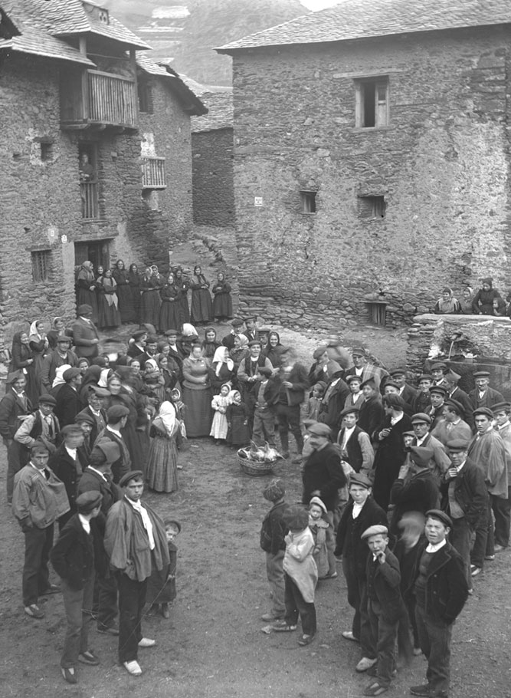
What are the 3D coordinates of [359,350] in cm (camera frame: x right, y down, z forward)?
(150, 3, 1224)

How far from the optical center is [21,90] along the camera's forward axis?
1873 cm

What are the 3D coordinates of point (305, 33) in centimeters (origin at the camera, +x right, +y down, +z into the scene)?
(115, -725, 1959)

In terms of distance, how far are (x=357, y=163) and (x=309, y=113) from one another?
64.1 inches

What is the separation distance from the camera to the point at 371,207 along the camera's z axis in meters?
19.7

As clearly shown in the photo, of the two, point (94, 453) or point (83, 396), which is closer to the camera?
point (94, 453)

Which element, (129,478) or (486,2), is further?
(486,2)

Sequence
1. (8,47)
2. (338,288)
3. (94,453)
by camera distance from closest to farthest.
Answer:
1. (94,453)
2. (8,47)
3. (338,288)

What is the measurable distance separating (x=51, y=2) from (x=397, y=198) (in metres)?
10.1

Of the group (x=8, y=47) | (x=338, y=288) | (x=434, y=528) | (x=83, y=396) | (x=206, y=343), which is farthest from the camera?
(x=338, y=288)

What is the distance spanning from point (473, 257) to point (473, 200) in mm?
1225

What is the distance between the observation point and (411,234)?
19156 millimetres

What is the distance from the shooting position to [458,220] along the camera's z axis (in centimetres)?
1864

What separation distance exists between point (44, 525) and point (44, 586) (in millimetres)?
858

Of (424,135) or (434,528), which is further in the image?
(424,135)

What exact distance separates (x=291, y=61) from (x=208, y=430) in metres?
10.3

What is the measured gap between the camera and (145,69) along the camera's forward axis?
25.8m

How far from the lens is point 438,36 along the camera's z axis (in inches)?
714

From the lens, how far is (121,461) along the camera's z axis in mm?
9242

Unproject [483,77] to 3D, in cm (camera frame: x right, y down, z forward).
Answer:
(479, -570, 1792)

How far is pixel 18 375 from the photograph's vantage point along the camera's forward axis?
10.5m

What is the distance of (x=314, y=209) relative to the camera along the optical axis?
20.3 metres

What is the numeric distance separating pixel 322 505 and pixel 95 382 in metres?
4.37
